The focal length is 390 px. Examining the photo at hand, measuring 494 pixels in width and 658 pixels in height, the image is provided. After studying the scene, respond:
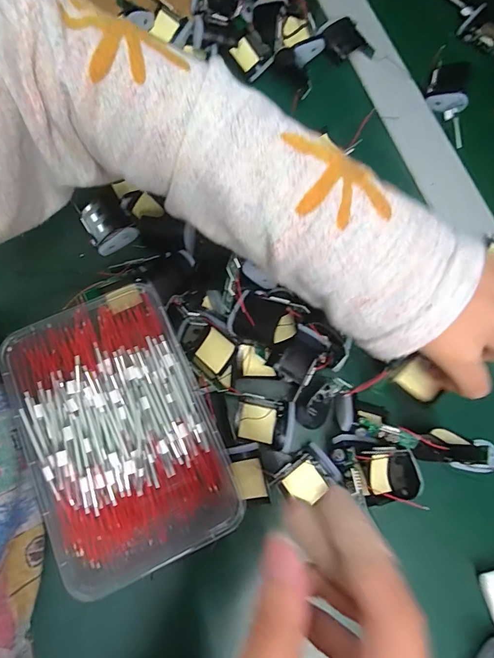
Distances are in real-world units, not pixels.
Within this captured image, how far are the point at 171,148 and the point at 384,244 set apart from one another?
116mm

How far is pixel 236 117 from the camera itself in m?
0.176

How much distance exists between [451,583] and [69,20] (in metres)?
0.419

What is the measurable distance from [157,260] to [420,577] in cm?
31.0

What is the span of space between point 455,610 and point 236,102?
35.7 centimetres

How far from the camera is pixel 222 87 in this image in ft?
0.575

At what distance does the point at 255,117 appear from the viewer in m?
0.180

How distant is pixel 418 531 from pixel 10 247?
399mm

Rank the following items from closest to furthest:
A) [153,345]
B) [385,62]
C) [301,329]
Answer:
[153,345]
[301,329]
[385,62]

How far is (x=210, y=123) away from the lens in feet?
0.568

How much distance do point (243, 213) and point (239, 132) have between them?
0.128 feet

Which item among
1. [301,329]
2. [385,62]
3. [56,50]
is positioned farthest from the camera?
[385,62]

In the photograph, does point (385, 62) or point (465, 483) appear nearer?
point (465, 483)

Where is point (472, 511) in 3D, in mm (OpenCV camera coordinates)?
(164, 133, 309)

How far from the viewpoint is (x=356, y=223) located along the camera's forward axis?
19.0cm

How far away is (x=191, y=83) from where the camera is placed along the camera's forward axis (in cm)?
17.4

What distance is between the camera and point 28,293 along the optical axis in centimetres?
32.1

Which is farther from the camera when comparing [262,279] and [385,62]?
[385,62]

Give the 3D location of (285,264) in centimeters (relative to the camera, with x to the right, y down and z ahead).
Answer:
(2.1, -3.7, 21.4)

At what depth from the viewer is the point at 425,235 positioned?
0.659ft

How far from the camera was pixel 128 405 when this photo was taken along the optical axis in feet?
0.820

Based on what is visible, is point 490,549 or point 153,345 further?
point 490,549

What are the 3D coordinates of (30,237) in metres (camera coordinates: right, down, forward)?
(-0.189, -0.080, 0.314)
